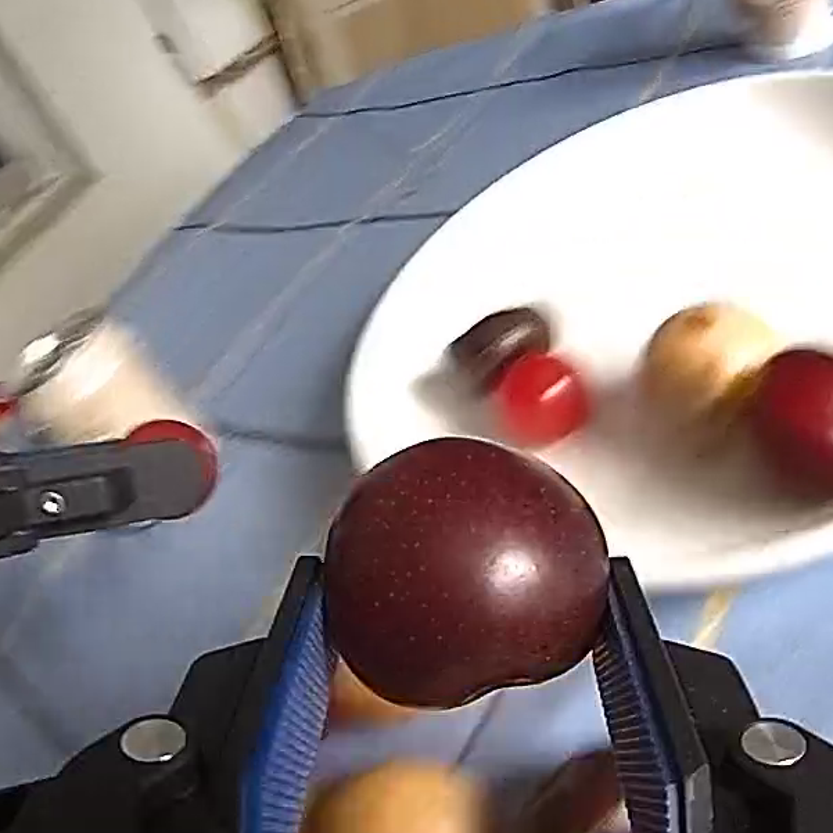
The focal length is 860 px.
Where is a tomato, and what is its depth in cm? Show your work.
Location: (542, 399)
Edge pixels: (519, 356), (560, 438)
Apparent size = √((560 − 519)² + (438 − 356)²) = 92 px
Physical size ≈ 2.9 cm
Depth = focal length × physical size ÷ apparent size = 860 × 2.9 ÷ 92 = 27.1 cm
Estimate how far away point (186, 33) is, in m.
1.51
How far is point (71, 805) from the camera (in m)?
0.07
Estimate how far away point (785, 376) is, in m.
0.20
